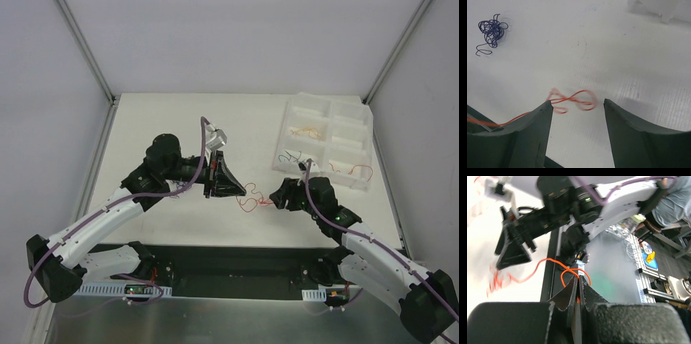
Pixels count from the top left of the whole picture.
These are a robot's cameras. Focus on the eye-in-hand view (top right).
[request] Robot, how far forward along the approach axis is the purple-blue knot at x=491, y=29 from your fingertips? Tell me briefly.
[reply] Close to 26.5 cm.
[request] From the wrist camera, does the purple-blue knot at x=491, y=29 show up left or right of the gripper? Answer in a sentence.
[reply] Pretty sure it's left.
